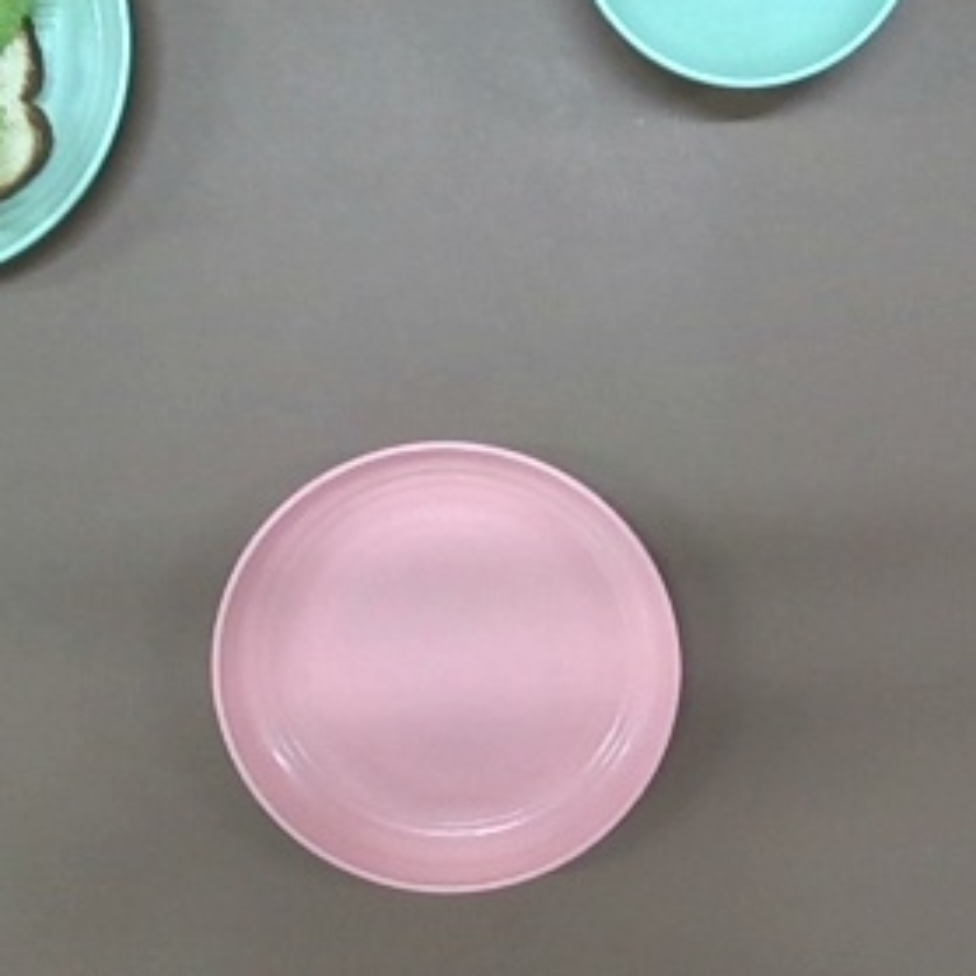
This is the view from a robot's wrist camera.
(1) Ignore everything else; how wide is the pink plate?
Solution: approx. 20 cm
